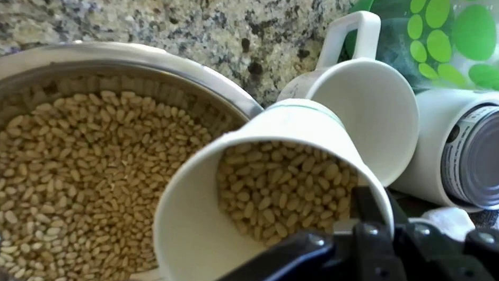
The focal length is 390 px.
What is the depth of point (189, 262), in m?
0.159
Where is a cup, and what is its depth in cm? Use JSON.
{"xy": [358, 86], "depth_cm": 27.9}
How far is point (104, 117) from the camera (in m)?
0.259
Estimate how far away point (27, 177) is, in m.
0.254
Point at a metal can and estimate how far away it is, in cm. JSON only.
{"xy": [490, 151], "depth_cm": 27.6}
